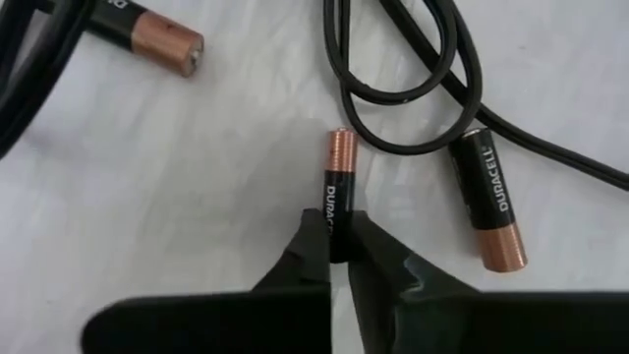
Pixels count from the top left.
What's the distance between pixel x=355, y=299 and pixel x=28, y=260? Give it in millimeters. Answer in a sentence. The estimated distance from pixel x=28, y=260 to pixel x=355, y=299 is 107 mm.
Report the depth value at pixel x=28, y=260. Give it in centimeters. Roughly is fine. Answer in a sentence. Pixel x=28, y=260 lies at roughly 10 cm from the camera.
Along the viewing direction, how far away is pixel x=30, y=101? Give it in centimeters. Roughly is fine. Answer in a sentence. Looking through the camera, pixel x=30, y=101 is about 8 cm away.
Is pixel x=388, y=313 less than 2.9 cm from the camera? no
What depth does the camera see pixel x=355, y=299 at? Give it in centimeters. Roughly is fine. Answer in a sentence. Looking through the camera, pixel x=355, y=299 is about 9 cm away.
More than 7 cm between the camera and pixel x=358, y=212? yes
